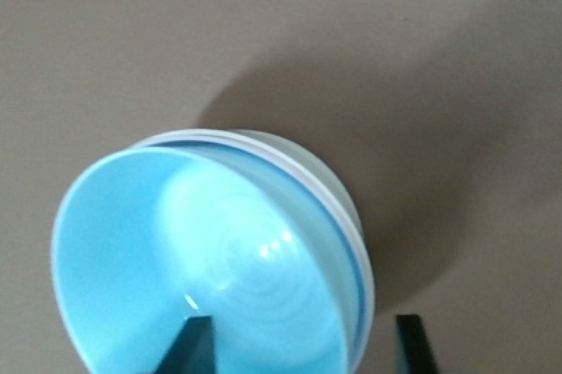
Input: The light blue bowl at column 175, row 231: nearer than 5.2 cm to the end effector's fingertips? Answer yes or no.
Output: No.
